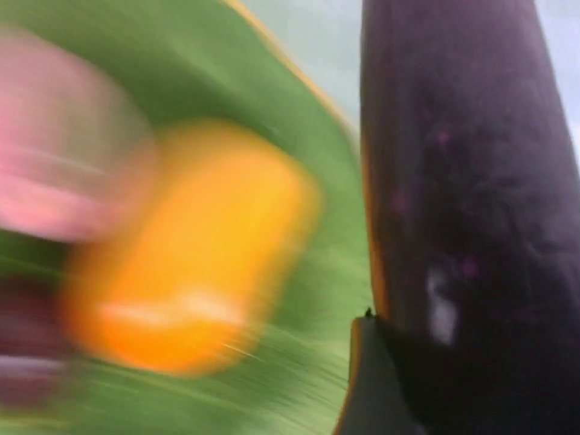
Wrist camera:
Operator: Guess how far the eggplant @ 476,181 is from the lens.
Robot: 9.8 cm.
Operator: From where this photo was taken, how far away is pixel 481,168?
Robot: 9.9 cm.
Operator: Give me the depth of pixel 462,61.
Robot: 10.0 cm.
Operator: Need depth of pixel 243,350 from the camera.
Robot: 29.7 cm.
Operator: With pixel 426,304 as zero, what's the depth of pixel 572,34?
Robot: 20.0 cm.
Operator: What's the z-distance of pixel 406,155 from the camera?
Robot: 10.0 cm.
